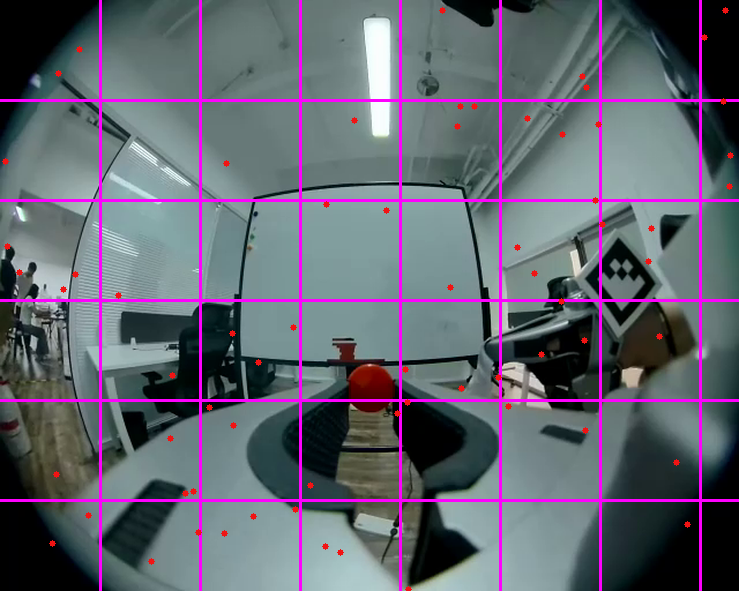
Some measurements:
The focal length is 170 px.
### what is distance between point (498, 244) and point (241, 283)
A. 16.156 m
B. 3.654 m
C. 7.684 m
B.

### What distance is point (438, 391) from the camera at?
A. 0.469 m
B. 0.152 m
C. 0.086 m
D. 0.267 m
C.

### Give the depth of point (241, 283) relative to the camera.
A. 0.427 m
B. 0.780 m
B.

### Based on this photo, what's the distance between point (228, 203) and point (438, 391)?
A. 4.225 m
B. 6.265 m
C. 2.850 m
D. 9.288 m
C.

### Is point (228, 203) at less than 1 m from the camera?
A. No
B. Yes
A.

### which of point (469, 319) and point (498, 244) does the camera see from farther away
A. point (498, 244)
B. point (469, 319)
A.

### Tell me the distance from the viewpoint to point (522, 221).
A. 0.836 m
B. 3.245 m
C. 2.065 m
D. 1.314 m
C.

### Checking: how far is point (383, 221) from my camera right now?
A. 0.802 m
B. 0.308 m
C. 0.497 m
A.

